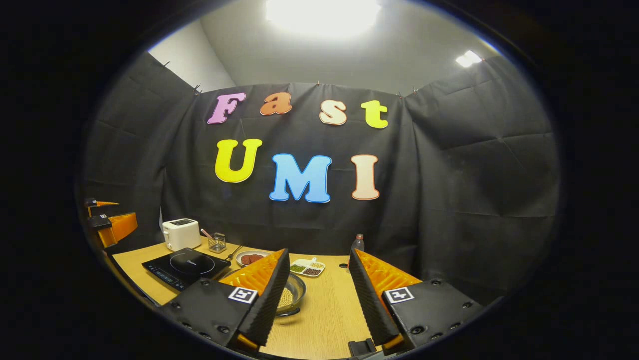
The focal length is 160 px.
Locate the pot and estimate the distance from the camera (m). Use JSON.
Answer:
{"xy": [297, 294], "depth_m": 0.428}

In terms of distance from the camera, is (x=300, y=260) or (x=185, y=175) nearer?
(x=300, y=260)

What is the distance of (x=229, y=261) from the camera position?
0.521 metres

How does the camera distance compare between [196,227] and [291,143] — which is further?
[291,143]

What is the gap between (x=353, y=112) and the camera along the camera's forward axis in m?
0.998

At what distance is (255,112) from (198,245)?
1.046m

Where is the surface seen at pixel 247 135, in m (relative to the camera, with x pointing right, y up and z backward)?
(-0.489, 0.364, -0.945)

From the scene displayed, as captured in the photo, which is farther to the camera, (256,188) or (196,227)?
(256,188)

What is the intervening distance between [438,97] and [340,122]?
2.322ft

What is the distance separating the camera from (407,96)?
0.946 meters

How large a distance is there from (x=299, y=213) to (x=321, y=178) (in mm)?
261

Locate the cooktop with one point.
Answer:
(185,267)

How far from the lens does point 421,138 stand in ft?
2.738

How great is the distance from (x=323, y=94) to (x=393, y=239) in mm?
1231

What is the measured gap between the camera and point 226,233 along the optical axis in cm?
85.5

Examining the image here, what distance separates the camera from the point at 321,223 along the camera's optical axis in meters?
0.899

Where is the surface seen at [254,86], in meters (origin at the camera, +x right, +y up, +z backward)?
(-0.545, 0.913, -1.010)

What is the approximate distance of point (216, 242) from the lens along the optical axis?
2.188 feet

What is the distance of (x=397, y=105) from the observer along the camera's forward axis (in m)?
0.993
